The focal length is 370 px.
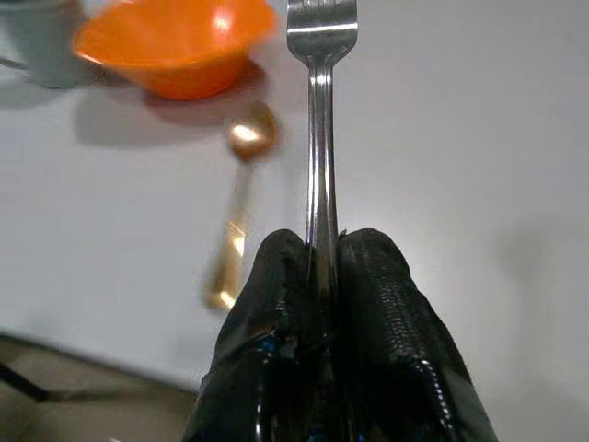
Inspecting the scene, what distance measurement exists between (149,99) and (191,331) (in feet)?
0.827

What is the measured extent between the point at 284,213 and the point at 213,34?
0.250m

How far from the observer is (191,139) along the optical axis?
0.311 metres

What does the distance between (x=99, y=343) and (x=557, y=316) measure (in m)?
0.236

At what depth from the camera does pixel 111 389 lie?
0.600ft

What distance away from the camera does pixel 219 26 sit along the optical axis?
0.389m

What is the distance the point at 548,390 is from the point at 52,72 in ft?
1.494

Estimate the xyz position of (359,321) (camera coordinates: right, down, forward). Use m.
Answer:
(0.011, 0.018, 0.065)

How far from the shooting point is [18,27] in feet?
1.078

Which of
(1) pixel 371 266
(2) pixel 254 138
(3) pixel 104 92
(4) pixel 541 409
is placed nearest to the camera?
(1) pixel 371 266

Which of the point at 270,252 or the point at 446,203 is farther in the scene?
the point at 446,203

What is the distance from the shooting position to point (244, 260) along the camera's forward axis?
0.225m

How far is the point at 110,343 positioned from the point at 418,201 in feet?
0.663

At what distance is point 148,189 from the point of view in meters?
0.273

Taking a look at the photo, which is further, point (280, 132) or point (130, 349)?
point (280, 132)

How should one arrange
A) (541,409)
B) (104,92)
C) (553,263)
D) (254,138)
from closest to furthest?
1. (541,409)
2. (553,263)
3. (254,138)
4. (104,92)

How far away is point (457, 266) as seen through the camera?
213 mm

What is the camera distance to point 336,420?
0.224ft

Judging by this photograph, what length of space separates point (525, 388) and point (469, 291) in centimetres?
5.1

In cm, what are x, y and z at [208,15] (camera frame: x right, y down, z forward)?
(-8.9, -21.0, 39.0)

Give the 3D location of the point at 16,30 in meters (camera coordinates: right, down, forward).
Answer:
(-0.246, -0.164, 0.332)

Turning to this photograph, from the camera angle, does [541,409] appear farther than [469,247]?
No

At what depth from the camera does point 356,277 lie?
73mm
